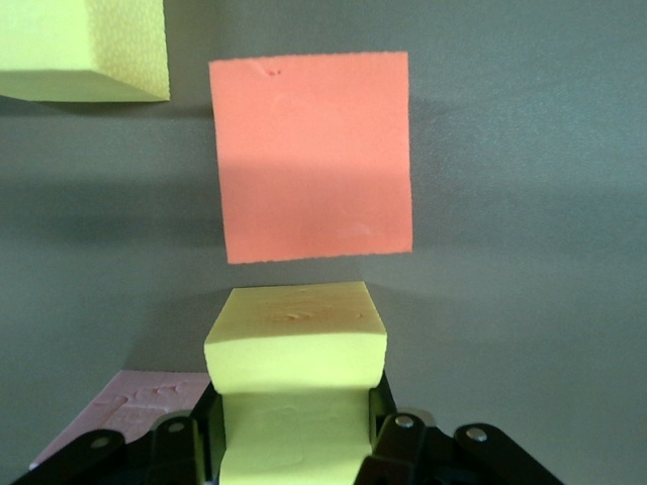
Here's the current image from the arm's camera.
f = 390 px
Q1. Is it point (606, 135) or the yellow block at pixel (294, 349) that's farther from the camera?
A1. point (606, 135)

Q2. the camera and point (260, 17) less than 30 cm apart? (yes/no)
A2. yes

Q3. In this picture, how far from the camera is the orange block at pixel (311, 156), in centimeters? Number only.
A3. 11.8

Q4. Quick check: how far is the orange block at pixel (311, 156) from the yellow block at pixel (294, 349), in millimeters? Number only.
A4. 62

